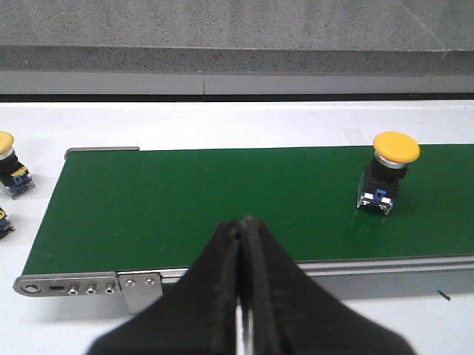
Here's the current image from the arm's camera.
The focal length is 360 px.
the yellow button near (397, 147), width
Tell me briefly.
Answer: A grasp on the yellow button near (397, 147) requires a jaw opening of about 0.038 m.
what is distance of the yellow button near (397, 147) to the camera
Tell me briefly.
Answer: The camera is separated from the yellow button near (397, 147) by 0.327 m.
